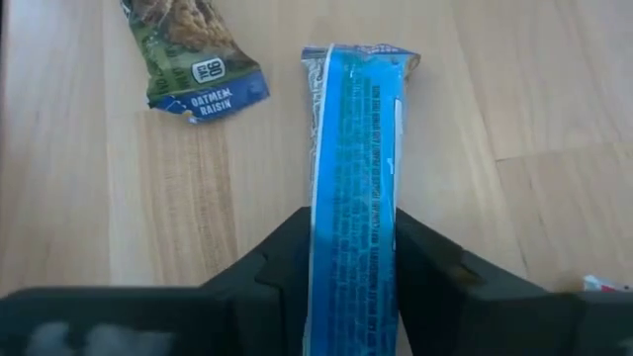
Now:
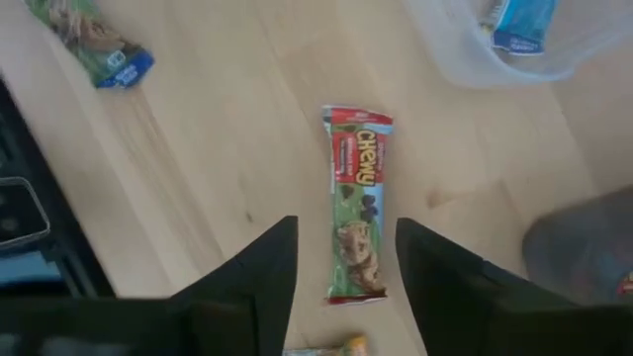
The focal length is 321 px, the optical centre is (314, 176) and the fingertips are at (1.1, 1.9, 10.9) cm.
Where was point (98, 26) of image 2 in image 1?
[203, 10]
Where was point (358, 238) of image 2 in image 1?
out of view
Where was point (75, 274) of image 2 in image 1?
out of view
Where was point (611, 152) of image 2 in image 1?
out of view
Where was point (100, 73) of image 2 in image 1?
[170, 83]
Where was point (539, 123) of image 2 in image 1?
out of view
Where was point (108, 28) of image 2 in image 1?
[219, 18]
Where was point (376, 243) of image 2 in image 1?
out of view
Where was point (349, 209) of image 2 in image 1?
out of view
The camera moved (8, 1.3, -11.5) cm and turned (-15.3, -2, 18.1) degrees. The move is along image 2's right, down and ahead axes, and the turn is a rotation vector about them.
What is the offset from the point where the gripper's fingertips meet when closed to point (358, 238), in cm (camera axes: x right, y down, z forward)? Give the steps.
In image 1: out of view, so can't triangulate
Depth by eye ≈ 19.6 cm
Right of the camera = (x - centre x) * depth / focal length = (358 - 314) * 19.6 / 321 = 2.7 cm
Down from the camera = (y - centre y) * depth / focal length = (238 - 176) * 19.6 / 321 = 3.8 cm
Offset = (right, down, depth) - fingertips = (2.7, 3.8, 19.6) - (1.1, 1.9, 10.9) = (1.6, 1.9, 8.7) cm
Would the fingertips close on that exact spot? no
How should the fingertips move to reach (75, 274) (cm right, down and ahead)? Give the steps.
In image 1: out of view, so can't triangulate
Depth by eye ≈ 23.8 cm
Right of the camera ≈ -18.0 cm
Down from the camera ≈ 7.4 cm
Offset = (right, down, depth) - fingertips = (-18.0, 7.4, 23.8) - (1.1, 1.9, 10.9) = (-19.1, 5.5, 12.9) cm
Would the fingertips close on that exact spot? no
